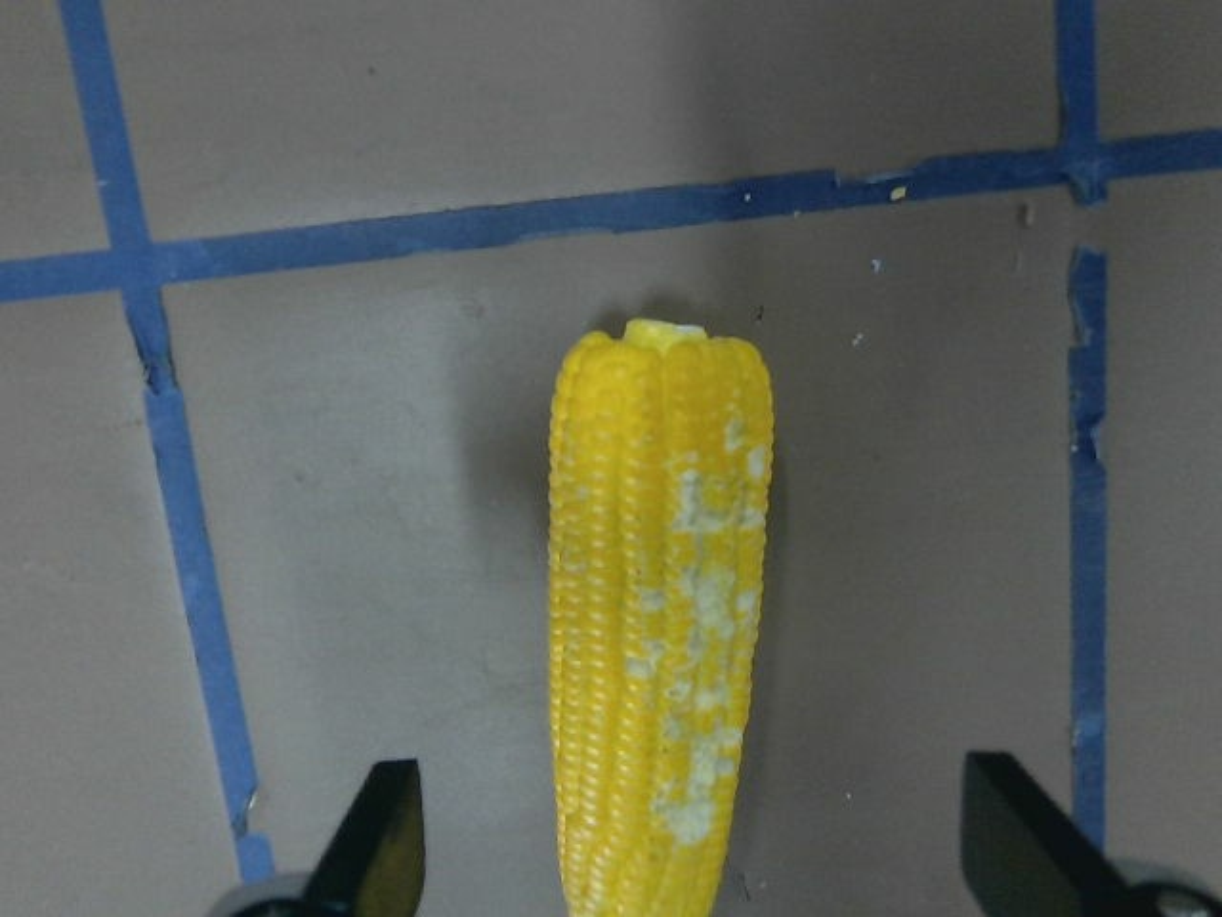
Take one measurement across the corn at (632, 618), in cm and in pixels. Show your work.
Real size ≈ 4.8 cm
Edges: (550, 618), (757, 618)
Size in the image = 757 − 550 = 207 px
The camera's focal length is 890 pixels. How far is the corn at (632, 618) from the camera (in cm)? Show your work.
Distance from the camera = focal length × real size ÷ size in the image = 890 × 4.8 ÷ 207 = 20.6 cm
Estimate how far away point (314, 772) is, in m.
0.248
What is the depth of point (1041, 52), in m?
0.216
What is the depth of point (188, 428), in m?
0.227
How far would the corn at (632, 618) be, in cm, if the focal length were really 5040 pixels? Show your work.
Distance from the camera = focal length × real size ÷ size in the image = 5040 × 4.8 ÷ 207 = 116.9 cm
